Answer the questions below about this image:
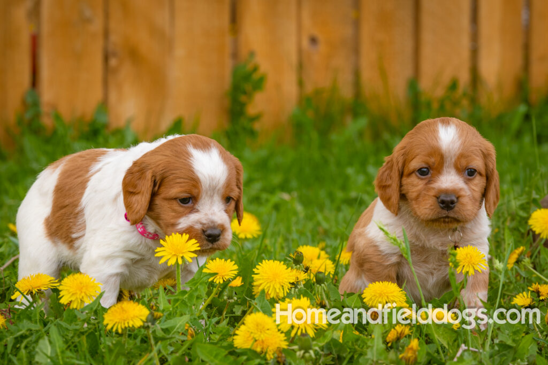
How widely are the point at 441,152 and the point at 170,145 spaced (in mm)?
1238

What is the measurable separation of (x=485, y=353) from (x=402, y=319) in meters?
0.32

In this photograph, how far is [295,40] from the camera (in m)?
6.67

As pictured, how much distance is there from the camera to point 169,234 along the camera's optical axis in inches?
111

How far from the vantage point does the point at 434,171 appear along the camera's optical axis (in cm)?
285

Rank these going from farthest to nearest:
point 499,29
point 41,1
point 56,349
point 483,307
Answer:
point 499,29 → point 41,1 → point 483,307 → point 56,349

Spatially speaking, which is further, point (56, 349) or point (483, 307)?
point (483, 307)

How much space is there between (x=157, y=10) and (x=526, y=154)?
391 centimetres

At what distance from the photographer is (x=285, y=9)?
6.59 meters

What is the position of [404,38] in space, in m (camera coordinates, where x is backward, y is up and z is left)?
(-6.93, 1.60, -1.46)

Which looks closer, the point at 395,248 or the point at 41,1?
the point at 395,248

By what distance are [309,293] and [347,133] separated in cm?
396

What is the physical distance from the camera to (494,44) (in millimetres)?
7059

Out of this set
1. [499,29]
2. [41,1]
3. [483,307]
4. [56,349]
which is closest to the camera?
[56,349]

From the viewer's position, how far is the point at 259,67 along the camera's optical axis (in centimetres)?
651

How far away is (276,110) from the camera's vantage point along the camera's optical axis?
6.69 metres

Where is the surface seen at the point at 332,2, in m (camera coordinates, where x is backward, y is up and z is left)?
(-6.76, 1.96, -0.64)

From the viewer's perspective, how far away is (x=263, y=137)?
658 cm

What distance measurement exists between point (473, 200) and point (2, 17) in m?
4.95

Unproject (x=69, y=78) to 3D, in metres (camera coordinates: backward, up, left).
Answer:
(-6.05, 1.02, 1.99)

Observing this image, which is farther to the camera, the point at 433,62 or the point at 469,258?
the point at 433,62

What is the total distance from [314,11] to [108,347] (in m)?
5.25

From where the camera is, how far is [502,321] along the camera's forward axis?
8.40 ft
